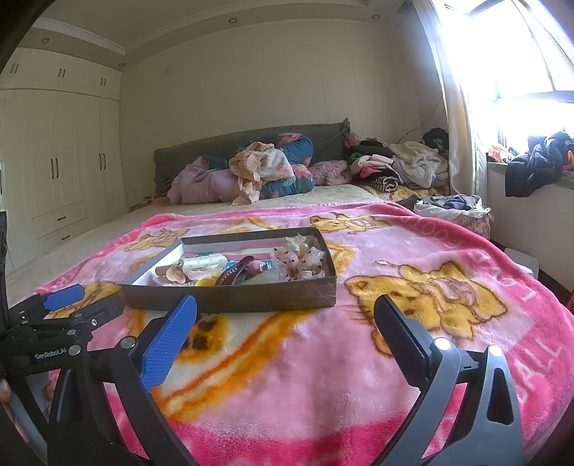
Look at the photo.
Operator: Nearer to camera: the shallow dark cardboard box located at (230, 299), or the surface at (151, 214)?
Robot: shallow dark cardboard box located at (230, 299)
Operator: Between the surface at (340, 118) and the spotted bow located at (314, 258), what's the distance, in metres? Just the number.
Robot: 2.277
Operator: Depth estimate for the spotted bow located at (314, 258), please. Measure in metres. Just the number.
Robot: 0.300
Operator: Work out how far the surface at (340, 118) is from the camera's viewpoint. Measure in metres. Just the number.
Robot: 2.087
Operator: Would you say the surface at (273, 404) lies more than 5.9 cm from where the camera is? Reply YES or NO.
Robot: YES
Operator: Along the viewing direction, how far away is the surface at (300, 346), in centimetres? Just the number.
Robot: 19.2
